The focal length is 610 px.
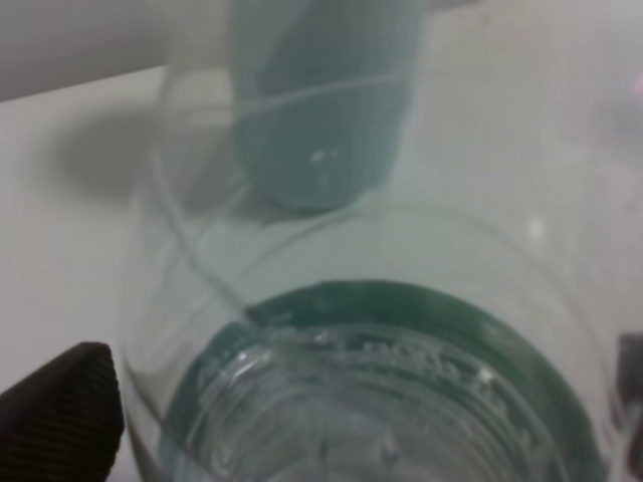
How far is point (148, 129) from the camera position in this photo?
258 millimetres

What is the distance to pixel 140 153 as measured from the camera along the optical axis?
0.797ft
